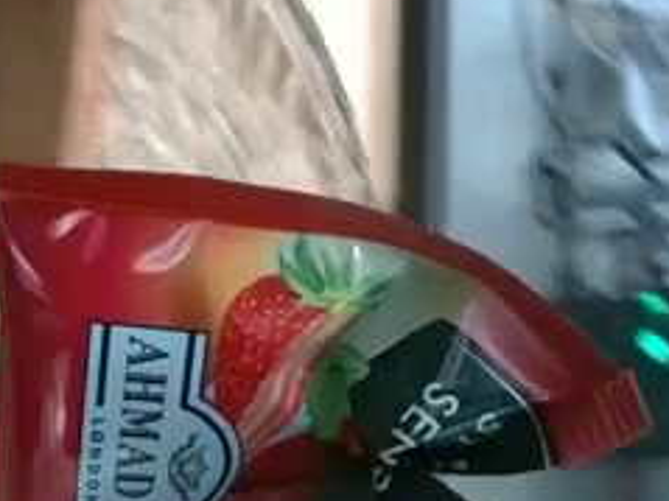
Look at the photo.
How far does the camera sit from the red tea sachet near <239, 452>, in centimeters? It's roughly 10.2 centimeters from the lens.
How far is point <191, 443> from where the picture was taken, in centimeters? It's roughly 10.1 centimeters from the lens.
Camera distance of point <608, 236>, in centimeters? Somewhere near 282.2 centimeters.
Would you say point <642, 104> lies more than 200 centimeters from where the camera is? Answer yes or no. Yes
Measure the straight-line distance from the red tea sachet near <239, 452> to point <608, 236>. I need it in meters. About 2.846 meters apart.
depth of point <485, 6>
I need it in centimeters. Maybe 269.5 centimeters.
